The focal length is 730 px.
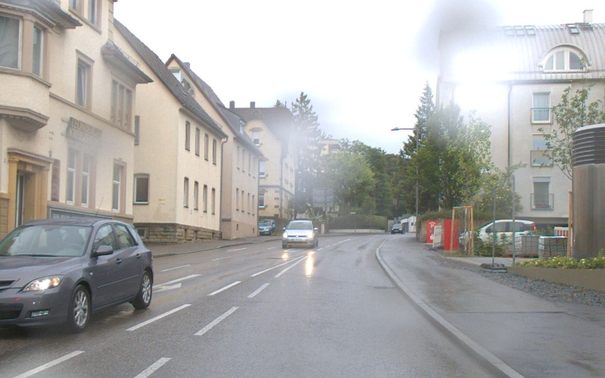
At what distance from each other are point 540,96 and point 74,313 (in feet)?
153

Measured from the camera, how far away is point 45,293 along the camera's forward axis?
865 cm

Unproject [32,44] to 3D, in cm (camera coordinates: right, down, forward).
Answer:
(-822, -419, 2180)

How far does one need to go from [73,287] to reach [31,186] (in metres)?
15.6

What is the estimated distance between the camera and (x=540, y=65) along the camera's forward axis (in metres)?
51.5

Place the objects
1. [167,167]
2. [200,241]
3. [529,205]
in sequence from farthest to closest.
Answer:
1. [529,205]
2. [200,241]
3. [167,167]

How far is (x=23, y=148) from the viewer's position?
73.5 ft

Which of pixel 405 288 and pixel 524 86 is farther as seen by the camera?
pixel 524 86

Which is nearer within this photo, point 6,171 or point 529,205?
point 6,171

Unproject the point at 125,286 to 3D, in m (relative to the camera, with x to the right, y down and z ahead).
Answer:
(-2.60, 1.37, 10.49)

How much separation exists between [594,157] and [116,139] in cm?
1930

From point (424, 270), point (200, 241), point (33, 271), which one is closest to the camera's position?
point (33, 271)

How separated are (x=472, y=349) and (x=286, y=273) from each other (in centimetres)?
1112

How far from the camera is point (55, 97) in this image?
24.5 m

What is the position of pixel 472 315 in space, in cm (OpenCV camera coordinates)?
(261, 186, 1131)

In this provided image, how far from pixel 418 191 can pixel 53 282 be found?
54.2 meters

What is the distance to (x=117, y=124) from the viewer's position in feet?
99.2

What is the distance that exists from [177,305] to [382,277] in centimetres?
835

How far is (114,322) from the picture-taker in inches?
400

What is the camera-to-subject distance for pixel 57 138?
81.0 feet

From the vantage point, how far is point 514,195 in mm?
47717

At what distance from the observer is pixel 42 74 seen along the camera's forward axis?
2281 centimetres

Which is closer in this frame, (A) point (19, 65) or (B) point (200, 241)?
(A) point (19, 65)
